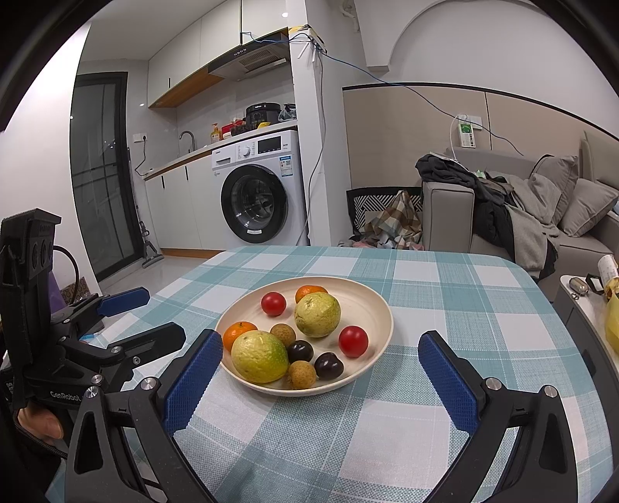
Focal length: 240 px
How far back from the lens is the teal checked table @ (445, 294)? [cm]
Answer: Around 31 cm
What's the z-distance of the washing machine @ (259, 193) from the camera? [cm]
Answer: Around 151 cm
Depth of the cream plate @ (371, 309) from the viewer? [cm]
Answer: Around 28 cm
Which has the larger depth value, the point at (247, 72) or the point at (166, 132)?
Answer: The point at (166, 132)
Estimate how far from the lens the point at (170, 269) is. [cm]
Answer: Around 174 cm
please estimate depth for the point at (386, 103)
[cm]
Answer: Around 129 cm
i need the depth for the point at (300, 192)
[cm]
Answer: Around 124 cm
